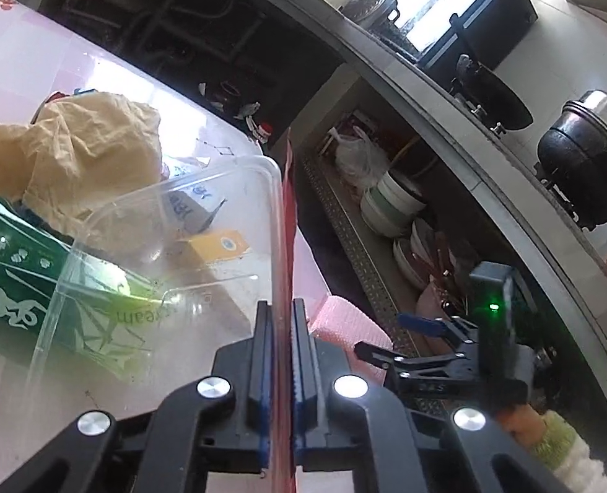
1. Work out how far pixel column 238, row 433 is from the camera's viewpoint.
Approximately 6.9 centimetres.
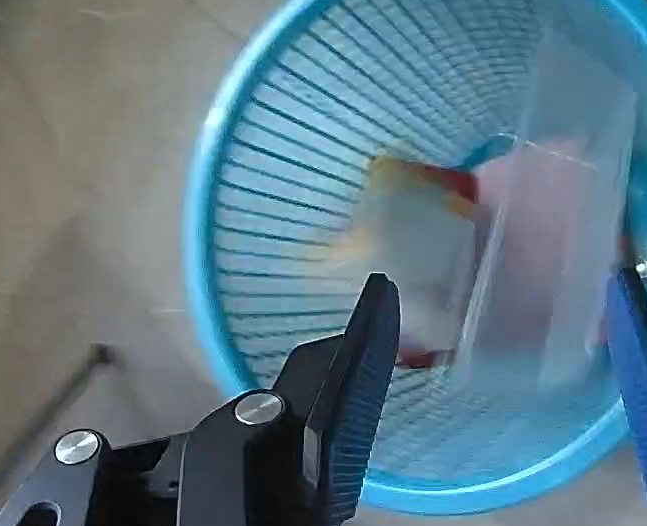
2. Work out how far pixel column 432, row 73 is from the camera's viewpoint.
Approximately 33.6 centimetres.
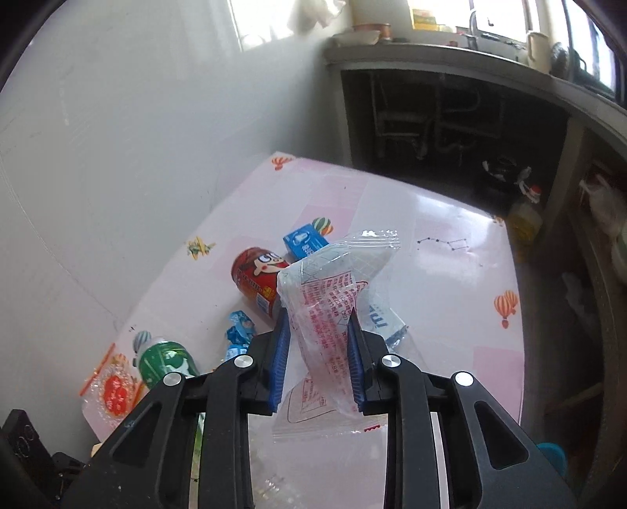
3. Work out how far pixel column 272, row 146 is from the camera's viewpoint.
Approximately 69.2 centimetres.
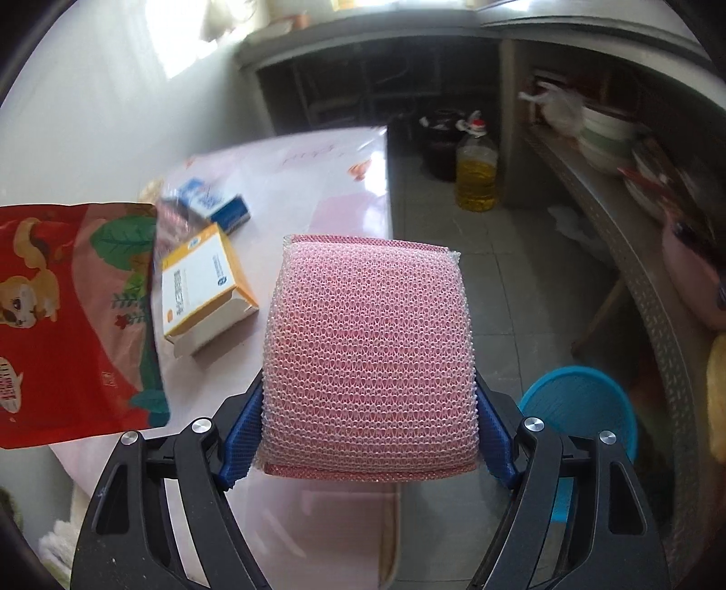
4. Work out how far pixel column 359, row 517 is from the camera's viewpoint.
Approximately 11.1 centimetres.
